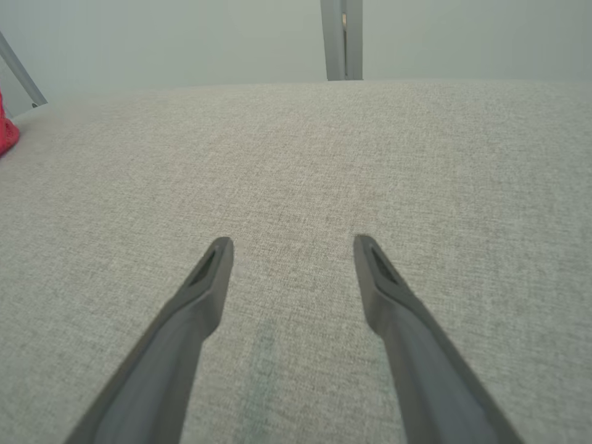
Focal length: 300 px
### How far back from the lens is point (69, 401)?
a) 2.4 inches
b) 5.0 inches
b

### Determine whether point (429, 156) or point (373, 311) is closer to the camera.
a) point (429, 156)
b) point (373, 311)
b

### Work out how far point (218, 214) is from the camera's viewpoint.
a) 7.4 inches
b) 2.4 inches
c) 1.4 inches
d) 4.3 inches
a

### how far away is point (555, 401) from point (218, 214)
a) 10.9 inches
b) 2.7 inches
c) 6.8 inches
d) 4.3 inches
c

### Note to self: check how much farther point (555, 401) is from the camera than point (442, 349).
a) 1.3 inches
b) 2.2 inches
a

